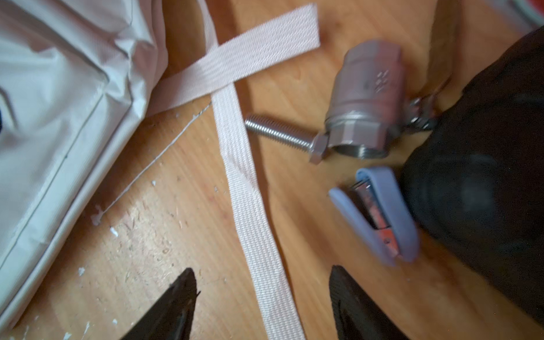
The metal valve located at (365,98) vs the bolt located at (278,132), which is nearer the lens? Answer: The metal valve
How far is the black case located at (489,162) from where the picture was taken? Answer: 9.1 centimeters
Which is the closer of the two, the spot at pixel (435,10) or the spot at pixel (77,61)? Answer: The spot at pixel (77,61)
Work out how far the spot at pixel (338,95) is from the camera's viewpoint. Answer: 12.9 centimeters
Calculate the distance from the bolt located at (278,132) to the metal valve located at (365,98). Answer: 6.2 centimeters
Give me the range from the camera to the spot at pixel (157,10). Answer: 14.7 centimeters
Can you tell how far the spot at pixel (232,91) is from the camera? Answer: 15.7 centimeters
